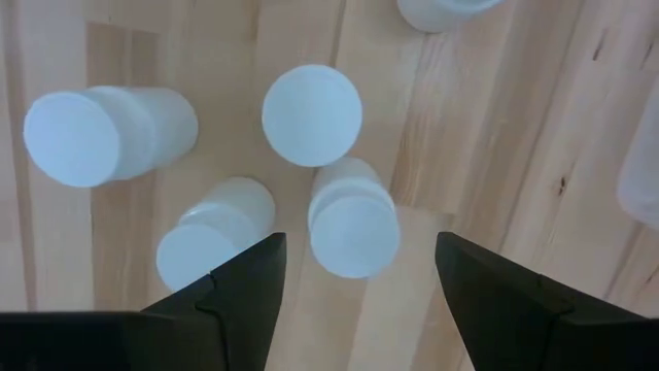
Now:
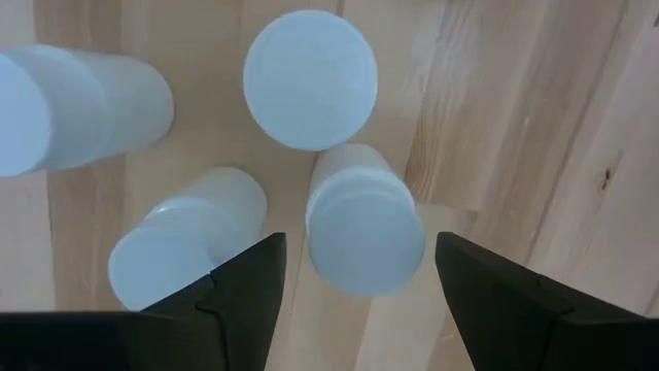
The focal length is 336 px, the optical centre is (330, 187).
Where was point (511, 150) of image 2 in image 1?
[480, 162]
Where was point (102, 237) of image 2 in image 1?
[134, 236]
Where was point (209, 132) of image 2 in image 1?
[227, 148]
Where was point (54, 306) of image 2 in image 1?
[91, 298]
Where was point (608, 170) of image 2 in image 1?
[562, 179]
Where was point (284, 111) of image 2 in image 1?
[292, 138]
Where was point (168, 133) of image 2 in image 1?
[193, 149]
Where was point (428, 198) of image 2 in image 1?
[412, 202]
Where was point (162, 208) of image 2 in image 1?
[192, 212]
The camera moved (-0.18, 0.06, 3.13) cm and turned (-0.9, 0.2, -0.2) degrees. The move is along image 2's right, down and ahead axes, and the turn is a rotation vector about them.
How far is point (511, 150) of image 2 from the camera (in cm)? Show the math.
Match in image 1: (480, 162)
Lens distortion: small
Without the rotation = (480, 162) rotated by (0.9, -0.2, 0.2) degrees = (479, 157)
Parallax in x = 479 − 511 = -32 px
Pixels from centre = 479 − 330 = 149 px
Depth = (focal length × move right − pixels from centre × move ahead) / parallax = (336 × (-0.18) − 149 × 3.13) / (-32) = (-60.48 − 466.37) / (-32) = -526.85 / (-32) = 16.5 cm
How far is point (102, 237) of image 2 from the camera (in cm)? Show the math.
Match in image 1: (134, 236)
Lens distortion: small
Without the rotation = (134, 236) rotated by (0.9, -0.2, 0.2) degrees = (133, 230)
Parallax in x = 133 − 102 = 31 px
Pixels from centre = 133 − 330 = -197 px
Depth = (focal length × move right − pixels from centre × move ahead) / parallax = (336 × (-0.18) − (-197) × 3.13) / 31 = (-60.48 − (-616.61)) / 31 = 556.13 / 31 = 17.9 cm
